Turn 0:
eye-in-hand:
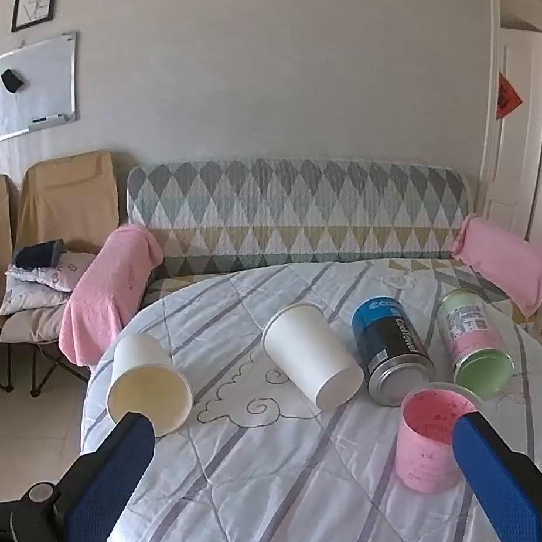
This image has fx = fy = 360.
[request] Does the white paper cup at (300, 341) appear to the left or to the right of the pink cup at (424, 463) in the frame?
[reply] left
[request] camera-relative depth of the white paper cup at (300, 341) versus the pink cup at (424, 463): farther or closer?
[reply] farther
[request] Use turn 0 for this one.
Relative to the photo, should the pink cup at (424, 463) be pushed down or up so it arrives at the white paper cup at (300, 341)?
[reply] up
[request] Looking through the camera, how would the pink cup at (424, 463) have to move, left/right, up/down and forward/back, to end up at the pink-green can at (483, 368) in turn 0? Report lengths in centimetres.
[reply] right by 9.0 cm, up by 4.8 cm, forward by 9.1 cm
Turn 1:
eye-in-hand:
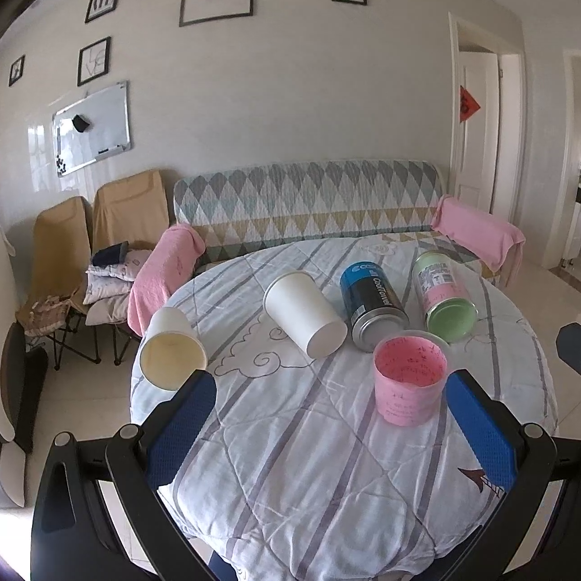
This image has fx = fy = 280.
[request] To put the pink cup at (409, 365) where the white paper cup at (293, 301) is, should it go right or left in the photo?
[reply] left
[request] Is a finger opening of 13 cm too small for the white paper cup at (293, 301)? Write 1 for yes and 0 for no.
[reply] 0
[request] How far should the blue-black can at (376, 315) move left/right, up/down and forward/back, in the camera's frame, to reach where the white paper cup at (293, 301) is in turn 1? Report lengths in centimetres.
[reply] left by 8.5 cm, up by 1.4 cm, forward by 1.7 cm
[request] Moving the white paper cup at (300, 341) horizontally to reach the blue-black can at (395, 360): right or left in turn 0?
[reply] right
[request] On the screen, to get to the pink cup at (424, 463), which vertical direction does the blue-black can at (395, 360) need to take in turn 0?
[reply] down
